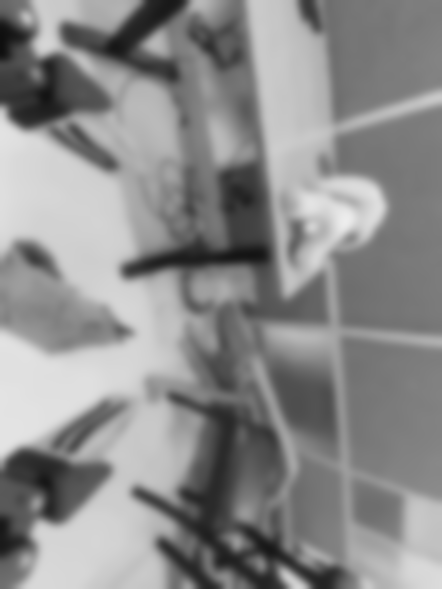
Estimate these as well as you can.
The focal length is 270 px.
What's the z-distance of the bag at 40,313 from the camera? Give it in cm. roughly 73.5 cm
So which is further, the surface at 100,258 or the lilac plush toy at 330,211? the surface at 100,258
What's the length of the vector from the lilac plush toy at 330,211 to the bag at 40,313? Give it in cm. roughly 83.3 cm
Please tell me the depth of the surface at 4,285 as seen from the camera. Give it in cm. roughly 63.1 cm
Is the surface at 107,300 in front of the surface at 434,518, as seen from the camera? yep
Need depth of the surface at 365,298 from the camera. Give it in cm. roughly 129.9 cm
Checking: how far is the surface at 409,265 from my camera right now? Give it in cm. roughly 117.3 cm
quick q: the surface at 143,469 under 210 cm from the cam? yep
